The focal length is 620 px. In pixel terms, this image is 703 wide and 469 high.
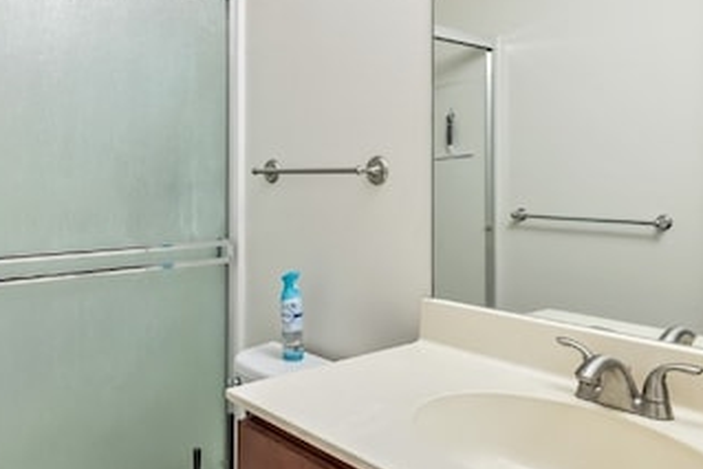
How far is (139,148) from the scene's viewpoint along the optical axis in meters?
1.72

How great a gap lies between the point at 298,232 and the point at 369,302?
317 millimetres

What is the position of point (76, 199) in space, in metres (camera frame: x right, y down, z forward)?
(-0.73, -0.09, 1.59)

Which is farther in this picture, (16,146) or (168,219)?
(168,219)

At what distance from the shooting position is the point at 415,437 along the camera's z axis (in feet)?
2.92

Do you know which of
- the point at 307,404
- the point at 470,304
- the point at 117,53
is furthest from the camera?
the point at 117,53

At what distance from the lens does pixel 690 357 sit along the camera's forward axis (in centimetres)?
104

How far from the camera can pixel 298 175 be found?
1.74 m

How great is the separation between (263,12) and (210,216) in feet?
2.07

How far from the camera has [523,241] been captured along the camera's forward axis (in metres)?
1.32

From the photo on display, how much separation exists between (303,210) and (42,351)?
783 millimetres

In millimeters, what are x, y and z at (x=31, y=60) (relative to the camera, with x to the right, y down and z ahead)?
(-807, -437, 1499)

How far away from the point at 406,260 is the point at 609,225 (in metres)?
0.45

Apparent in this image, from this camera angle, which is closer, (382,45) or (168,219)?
(382,45)

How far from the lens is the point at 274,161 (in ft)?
5.95

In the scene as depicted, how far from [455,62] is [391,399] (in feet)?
2.47

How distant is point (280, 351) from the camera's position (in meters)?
1.66

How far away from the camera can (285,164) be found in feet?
5.85

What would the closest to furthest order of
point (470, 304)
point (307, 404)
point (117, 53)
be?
point (307, 404) < point (470, 304) < point (117, 53)

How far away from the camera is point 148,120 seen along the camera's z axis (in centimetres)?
174

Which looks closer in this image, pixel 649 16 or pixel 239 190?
pixel 649 16

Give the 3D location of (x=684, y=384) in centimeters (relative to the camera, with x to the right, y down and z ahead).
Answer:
(51, 23, 103)

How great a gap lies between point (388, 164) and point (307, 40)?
46 cm
